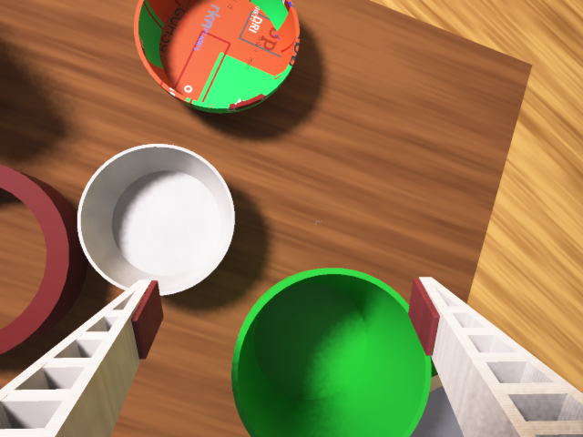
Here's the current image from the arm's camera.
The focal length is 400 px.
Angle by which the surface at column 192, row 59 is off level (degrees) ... 0
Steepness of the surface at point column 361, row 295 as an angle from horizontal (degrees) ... 81
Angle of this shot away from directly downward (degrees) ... 8
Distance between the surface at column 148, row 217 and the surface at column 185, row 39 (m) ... 0.103
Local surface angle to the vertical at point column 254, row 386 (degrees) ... 9
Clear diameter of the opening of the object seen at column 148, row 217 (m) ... 0.071
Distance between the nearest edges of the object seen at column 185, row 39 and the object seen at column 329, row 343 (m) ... 0.091
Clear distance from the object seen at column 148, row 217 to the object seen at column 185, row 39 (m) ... 0.024
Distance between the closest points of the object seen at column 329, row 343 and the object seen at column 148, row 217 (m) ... 0.026
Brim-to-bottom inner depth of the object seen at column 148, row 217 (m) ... 0.023
